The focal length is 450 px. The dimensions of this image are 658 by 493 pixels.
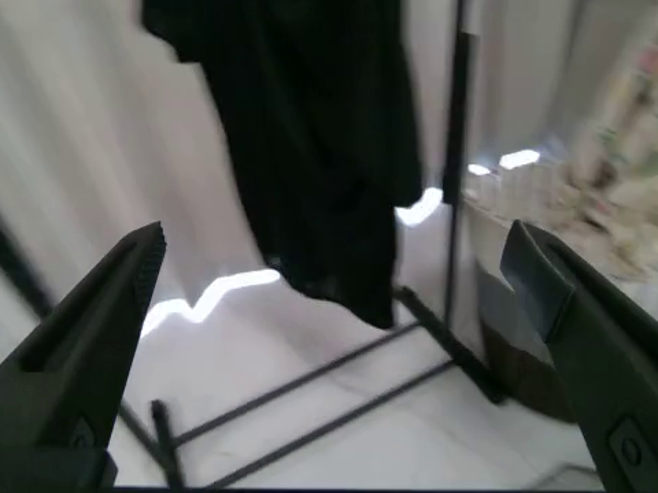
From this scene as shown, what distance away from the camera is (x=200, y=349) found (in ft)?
3.95

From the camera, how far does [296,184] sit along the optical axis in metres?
0.61

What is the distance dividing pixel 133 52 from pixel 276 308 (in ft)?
2.47

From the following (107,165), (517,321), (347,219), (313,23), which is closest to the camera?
(313,23)

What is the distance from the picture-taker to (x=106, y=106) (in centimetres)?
100.0

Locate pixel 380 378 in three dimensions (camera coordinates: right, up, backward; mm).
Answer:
(124, -322, -1096)

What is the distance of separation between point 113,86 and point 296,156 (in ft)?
2.16

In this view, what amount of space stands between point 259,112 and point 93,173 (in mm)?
706

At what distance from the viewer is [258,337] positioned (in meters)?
1.22

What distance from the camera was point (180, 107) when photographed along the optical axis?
109.3cm

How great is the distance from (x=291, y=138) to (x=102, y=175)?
739 millimetres

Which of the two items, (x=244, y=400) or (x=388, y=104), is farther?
(x=244, y=400)

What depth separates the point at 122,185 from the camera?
112.0 centimetres

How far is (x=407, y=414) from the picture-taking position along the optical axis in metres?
1.02

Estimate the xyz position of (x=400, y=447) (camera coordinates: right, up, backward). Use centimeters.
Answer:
(15.3, -43.0, -96.3)

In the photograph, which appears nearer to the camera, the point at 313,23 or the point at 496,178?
the point at 313,23

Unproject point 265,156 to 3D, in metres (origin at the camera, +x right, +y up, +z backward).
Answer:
(-0.087, 0.122, -0.602)

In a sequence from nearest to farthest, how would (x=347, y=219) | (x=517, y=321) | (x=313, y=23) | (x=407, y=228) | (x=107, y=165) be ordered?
(x=313, y=23), (x=347, y=219), (x=517, y=321), (x=107, y=165), (x=407, y=228)

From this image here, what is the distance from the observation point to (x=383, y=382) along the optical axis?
1.09 m

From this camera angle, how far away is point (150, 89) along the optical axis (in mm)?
1035

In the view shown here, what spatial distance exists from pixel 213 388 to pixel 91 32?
0.87 metres

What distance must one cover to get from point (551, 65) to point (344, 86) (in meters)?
1.39

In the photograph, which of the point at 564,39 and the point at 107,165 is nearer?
the point at 107,165
